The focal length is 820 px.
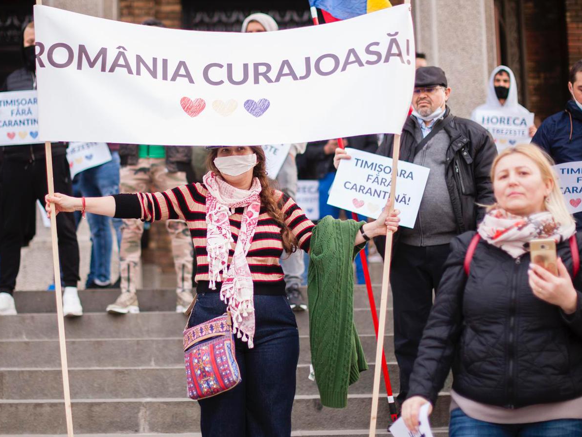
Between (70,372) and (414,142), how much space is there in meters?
2.91

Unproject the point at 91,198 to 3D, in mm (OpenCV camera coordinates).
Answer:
(-910, -91, 3730)

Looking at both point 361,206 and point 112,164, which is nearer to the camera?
point 361,206

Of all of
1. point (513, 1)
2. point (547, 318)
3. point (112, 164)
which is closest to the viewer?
point (547, 318)

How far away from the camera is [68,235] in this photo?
6.66m

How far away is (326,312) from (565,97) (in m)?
10.2

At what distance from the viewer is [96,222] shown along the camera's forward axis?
7647 mm

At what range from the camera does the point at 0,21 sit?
483 inches

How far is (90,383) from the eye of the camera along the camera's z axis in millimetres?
5839

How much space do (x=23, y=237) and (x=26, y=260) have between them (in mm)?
1662

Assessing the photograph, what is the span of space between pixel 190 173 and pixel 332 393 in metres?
4.53

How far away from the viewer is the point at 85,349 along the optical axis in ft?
20.4

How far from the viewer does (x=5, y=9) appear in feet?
40.5

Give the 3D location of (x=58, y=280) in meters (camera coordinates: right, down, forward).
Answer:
(-1.10, 0.29, 3.87)

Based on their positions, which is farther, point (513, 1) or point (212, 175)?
point (513, 1)

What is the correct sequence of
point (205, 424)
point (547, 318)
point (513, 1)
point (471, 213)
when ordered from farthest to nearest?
point (513, 1) → point (471, 213) → point (205, 424) → point (547, 318)

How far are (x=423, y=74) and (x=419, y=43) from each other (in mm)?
3653

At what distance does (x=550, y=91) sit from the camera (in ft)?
42.5

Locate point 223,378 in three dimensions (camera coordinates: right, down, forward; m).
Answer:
(-0.29, 0.68, 3.51)

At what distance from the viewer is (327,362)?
12.4 ft

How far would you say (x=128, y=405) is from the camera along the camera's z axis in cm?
551

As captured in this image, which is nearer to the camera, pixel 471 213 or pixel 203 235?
pixel 203 235

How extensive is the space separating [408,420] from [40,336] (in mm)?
4354
